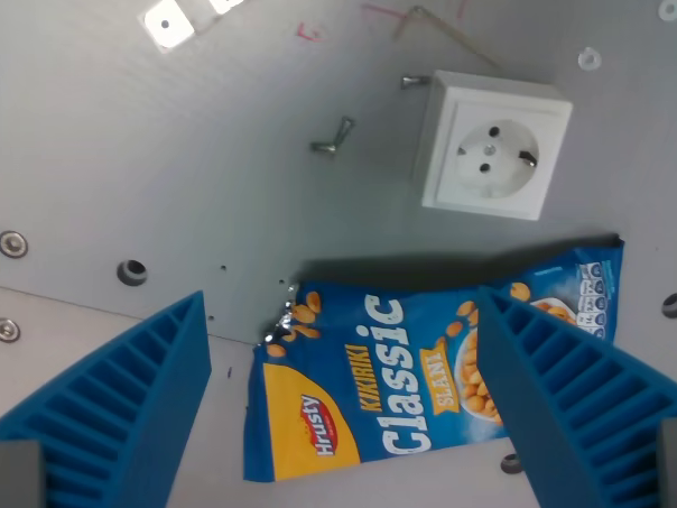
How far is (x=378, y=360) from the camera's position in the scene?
39.1 cm

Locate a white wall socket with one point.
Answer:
(491, 145)

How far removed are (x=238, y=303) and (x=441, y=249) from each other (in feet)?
0.423

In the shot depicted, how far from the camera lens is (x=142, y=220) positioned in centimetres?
39.8

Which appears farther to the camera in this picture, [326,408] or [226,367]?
[226,367]

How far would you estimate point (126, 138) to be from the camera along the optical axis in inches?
14.87

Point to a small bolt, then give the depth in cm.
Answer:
(344, 129), 37.6 cm

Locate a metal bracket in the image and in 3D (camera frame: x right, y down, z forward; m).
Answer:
(193,9), at (-0.072, -0.121, 0.341)

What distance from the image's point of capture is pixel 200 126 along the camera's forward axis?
1.231 feet

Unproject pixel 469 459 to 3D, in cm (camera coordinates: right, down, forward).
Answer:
(9.0, 14.2, 46.9)

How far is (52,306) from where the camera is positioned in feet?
1.386

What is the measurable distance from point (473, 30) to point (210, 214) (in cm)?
17.6

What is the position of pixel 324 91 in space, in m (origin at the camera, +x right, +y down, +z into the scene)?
(-0.008, -0.087, 0.368)

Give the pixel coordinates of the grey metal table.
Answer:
(142,150)

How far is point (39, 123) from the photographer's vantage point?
0.374 m

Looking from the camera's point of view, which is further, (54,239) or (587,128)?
(54,239)

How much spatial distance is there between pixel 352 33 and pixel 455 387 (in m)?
0.207

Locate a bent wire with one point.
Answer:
[445,33]

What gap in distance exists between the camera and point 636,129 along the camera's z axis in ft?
1.244

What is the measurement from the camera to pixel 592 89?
36.9 cm

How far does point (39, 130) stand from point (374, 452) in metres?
0.272

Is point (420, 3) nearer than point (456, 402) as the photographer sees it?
Yes
